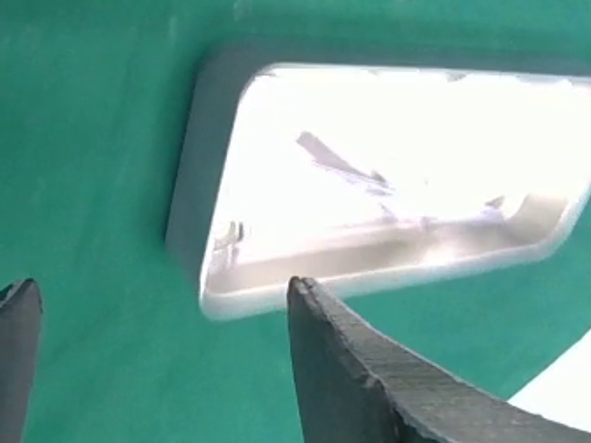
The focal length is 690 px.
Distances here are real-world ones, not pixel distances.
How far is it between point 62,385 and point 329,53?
161 millimetres

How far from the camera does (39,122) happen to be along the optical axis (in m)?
0.197

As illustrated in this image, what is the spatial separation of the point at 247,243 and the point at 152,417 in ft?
0.308

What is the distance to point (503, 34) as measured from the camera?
0.291m

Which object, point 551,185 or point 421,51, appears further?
point 551,185

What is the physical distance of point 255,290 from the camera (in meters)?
0.253

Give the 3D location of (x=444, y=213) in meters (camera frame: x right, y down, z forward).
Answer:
(0.068, -0.004, 0.334)

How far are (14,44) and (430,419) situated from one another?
0.505ft

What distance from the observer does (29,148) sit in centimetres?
20.0

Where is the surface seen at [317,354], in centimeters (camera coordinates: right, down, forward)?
(0.3, 2.2, 11.5)

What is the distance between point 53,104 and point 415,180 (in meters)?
0.168

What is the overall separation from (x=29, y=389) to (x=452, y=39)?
0.213 meters

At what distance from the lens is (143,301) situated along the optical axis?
26.1cm

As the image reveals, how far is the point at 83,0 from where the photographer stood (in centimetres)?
18.4

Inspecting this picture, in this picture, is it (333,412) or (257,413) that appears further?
(257,413)

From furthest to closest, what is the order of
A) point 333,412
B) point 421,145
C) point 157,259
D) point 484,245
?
point 484,245, point 421,145, point 157,259, point 333,412

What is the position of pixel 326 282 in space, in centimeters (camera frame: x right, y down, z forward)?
(1.2, 2.4, 28.2)

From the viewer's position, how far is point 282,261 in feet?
0.918

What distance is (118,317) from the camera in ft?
0.846

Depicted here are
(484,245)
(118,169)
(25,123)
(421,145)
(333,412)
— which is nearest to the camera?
(333,412)

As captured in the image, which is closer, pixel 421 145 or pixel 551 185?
pixel 421 145

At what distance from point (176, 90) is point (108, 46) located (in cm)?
2.9

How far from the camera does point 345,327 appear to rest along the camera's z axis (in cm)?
11.4
